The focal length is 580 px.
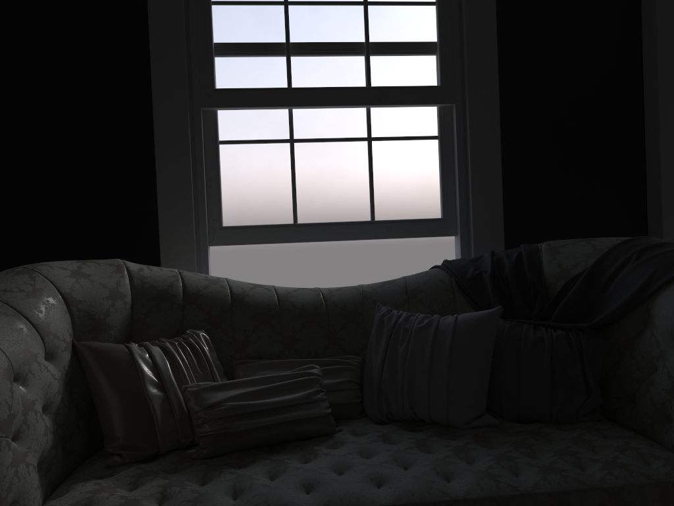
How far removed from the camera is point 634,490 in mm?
1684

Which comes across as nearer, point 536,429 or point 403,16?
point 536,429

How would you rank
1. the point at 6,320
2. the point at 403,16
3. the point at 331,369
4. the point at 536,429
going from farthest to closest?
the point at 403,16 > the point at 331,369 > the point at 536,429 > the point at 6,320

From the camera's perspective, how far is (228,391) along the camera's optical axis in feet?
6.80

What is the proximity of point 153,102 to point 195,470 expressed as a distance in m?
1.93

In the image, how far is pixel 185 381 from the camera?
2135 mm

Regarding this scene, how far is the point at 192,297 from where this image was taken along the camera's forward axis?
2.49 m

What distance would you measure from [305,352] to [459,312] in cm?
70

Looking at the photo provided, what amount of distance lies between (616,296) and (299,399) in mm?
1278

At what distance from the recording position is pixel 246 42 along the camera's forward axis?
10.1 ft

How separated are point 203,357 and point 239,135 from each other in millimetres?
1371

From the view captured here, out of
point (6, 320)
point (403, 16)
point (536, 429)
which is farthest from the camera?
point (403, 16)

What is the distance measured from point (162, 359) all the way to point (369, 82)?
6.08 feet

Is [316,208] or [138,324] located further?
[316,208]

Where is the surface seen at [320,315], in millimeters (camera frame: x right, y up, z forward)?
(-74, -226, 2577)

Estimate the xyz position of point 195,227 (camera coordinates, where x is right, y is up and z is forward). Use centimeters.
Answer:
(-74, 19, 305)

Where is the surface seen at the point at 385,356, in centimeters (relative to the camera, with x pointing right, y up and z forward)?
(20, -37, 238)

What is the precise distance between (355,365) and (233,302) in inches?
23.5

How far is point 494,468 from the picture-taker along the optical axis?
178 cm

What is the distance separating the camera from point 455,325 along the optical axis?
90.0 inches

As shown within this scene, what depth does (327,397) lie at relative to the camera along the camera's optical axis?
86.7 inches

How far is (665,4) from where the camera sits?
3.27 meters

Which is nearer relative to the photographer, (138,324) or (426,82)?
(138,324)
